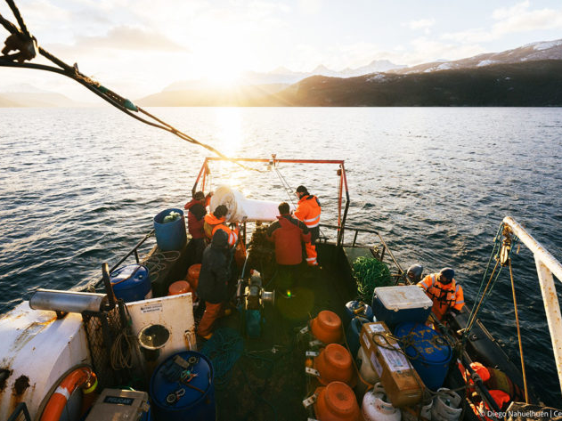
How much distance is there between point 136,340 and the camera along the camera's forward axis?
14.1 feet

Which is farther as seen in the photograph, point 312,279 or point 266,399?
point 312,279

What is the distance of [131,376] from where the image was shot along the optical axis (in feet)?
13.8

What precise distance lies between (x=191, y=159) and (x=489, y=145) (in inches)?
1990

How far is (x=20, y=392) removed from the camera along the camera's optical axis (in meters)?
2.95

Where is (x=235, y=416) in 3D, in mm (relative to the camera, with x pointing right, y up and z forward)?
(-837, -3694, 4876)

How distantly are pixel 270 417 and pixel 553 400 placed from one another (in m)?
10.5

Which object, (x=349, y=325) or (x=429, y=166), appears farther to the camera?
(x=429, y=166)

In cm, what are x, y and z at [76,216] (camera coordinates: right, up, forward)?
(-1552, -48, 1946)

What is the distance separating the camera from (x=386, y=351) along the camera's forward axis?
4.61m

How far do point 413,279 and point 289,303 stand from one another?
3662mm

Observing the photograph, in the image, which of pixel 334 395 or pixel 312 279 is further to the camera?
pixel 312 279

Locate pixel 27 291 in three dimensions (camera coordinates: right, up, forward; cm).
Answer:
(-1213, -388, 1207)

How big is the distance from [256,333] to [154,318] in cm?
266

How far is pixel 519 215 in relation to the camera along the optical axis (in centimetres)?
2232

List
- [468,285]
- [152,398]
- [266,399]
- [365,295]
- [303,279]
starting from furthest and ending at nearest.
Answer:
[468,285]
[303,279]
[365,295]
[266,399]
[152,398]

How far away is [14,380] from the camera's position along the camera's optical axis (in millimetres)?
2961

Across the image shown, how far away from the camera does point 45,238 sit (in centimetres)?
1628

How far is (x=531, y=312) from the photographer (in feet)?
45.0

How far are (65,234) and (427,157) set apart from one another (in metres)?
44.4

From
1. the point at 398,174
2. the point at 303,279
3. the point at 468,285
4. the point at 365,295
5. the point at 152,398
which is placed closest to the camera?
the point at 152,398

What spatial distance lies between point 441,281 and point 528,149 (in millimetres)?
52634

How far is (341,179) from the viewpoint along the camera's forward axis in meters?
8.95
